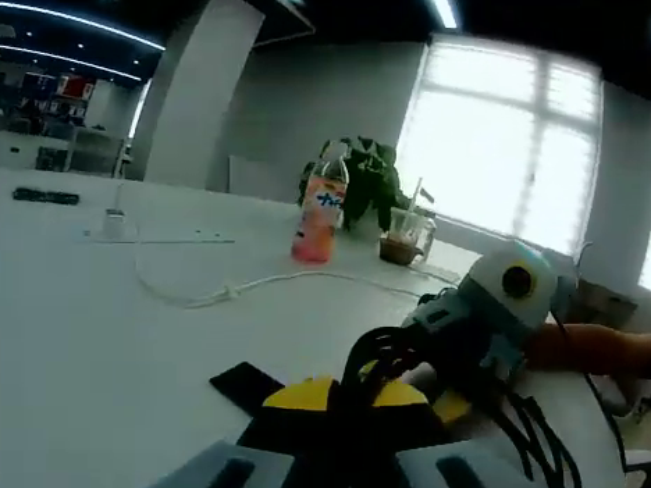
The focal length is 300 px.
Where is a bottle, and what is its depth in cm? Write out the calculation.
Pixel: (327, 182)
Endpoints: (303, 197), (341, 206)
Span in the image = √((341 - 303)² + (206 - 197)²) = 39 px
Physical span ≈ 6.0 cm
Distance from the camera = focal length × physical span / span in the image = 300 × 6.0 / 39 = 46.2 cm
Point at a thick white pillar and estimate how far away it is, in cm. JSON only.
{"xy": [206, 53], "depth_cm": 212.8}
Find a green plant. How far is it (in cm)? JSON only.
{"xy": [373, 180], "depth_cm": 83.2}
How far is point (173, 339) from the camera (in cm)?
17.4
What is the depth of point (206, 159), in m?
2.521
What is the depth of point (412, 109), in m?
2.443
